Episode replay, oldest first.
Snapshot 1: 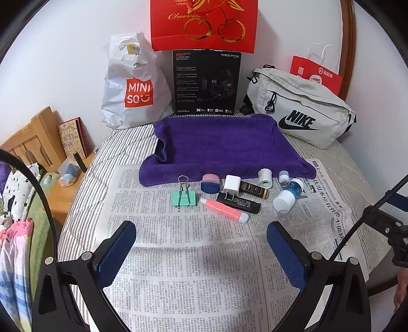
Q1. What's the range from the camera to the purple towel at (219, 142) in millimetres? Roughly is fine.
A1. 398 millimeters

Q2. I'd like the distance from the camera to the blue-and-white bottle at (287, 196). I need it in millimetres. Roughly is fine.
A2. 248 millimeters

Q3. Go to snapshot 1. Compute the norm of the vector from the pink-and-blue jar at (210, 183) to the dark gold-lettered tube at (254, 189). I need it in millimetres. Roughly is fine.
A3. 87 millimeters

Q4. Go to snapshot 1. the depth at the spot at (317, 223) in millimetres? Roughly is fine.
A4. 236 millimeters

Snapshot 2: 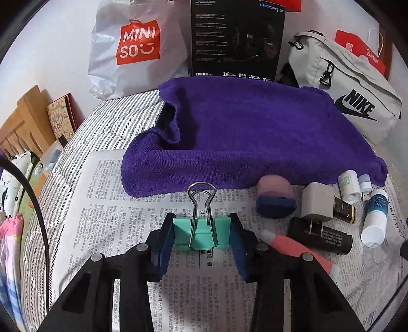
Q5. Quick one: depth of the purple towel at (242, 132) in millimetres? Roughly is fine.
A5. 189 millimeters

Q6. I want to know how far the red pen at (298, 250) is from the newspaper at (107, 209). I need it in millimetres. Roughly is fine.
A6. 172 millimeters

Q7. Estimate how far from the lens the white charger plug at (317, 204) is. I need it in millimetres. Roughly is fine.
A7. 100 millimeters

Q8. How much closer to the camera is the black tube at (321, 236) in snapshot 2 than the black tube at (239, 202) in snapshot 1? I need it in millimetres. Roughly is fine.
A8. 167 millimeters

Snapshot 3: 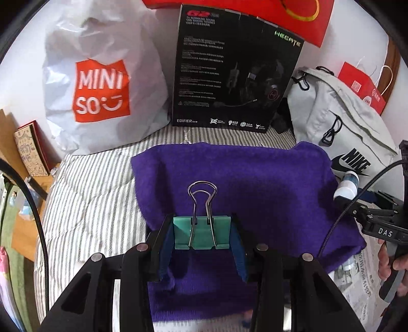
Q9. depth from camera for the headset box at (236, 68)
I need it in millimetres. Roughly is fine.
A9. 206 millimeters

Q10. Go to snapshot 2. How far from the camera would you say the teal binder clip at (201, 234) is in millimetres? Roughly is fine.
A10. 108 millimeters

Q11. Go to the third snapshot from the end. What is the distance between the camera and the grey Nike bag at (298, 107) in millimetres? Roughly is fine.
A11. 381 millimeters

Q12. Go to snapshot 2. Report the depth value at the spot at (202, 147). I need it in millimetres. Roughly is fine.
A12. 173 millimeters

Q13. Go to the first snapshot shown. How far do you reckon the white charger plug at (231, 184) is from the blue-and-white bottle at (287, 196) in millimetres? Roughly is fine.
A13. 105 millimeters

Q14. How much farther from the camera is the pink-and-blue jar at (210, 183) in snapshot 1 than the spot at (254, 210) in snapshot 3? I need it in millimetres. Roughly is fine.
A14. 83 millimeters

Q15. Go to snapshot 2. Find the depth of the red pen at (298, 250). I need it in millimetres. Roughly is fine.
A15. 96 millimeters

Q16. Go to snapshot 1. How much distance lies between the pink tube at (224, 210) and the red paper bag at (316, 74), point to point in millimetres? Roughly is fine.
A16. 603 millimeters

